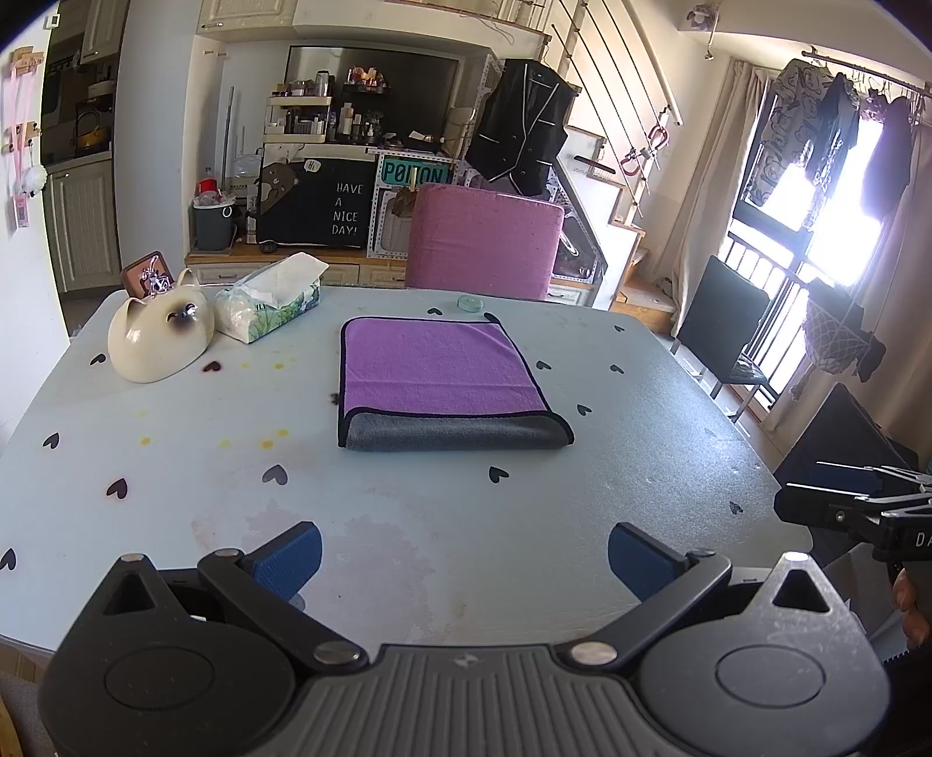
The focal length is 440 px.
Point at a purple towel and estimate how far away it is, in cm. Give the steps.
Location: (419, 385)
Edge pixels: (340, 382), (539, 389)
Apparent size = √((539 − 340)² + (389 − 382)²) = 199 px
Real size ≈ 29.2 cm
Depth = focal length × real size ÷ apparent size = 440 × 29.2 ÷ 199 = 64.6 cm
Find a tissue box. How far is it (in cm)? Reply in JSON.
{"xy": [273, 295], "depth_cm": 61.2}
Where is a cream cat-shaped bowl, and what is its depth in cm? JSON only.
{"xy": [156, 335], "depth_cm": 46.1}
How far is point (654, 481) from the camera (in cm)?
55.7
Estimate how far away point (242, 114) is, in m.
1.769
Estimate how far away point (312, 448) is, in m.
0.478
